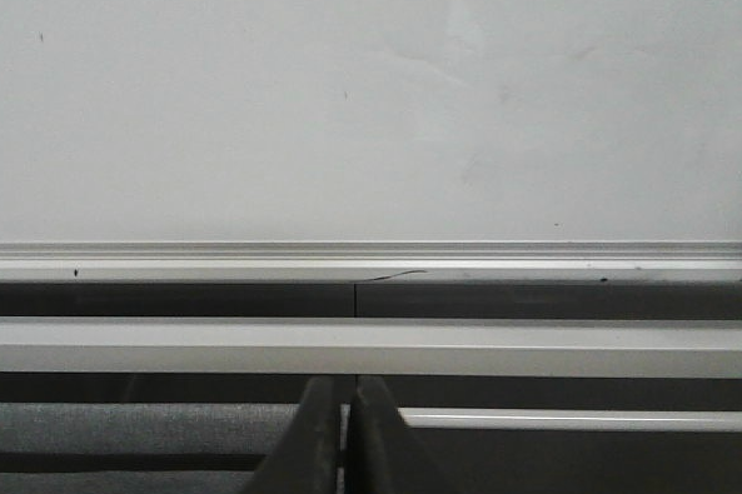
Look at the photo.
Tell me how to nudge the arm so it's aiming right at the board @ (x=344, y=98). I'd say 0.2 cm to the right and 4.4 cm up.
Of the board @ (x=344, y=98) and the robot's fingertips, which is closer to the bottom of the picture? The robot's fingertips are nearer the bottom of the picture than the board @ (x=344, y=98).
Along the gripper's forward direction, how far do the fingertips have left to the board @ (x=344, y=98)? Approximately 13.2 cm.
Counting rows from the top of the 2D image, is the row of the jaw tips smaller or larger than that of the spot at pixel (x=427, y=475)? The row number is smaller for the jaw tips.
